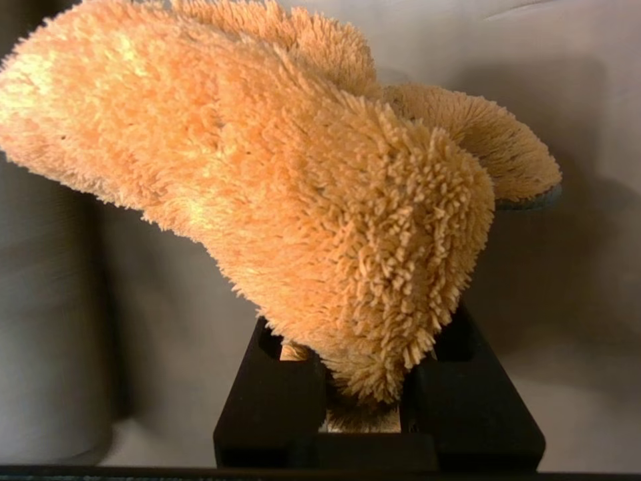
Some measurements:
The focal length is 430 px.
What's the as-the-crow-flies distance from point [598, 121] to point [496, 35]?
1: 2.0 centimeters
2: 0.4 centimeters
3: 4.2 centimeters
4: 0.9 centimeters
3
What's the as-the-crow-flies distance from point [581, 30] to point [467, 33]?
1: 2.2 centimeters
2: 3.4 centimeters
2
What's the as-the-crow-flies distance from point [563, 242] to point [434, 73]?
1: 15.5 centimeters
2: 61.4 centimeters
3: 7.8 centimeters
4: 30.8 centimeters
3
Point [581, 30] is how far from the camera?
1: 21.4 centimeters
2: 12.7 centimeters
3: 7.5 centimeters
2
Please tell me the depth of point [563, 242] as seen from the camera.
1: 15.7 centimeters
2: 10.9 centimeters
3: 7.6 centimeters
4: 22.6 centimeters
1
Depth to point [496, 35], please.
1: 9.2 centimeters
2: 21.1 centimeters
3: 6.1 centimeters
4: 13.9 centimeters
4
